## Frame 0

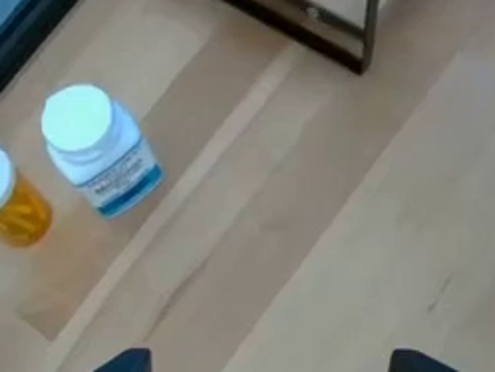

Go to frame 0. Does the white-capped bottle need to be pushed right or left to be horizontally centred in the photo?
right
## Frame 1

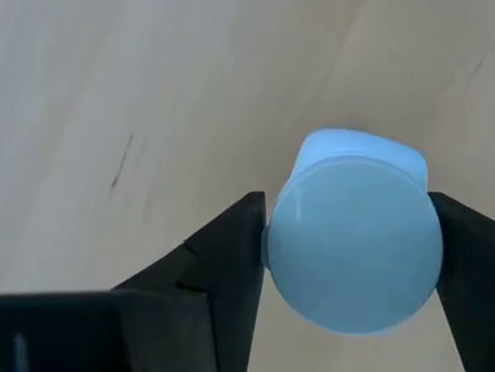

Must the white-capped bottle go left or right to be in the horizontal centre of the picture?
left
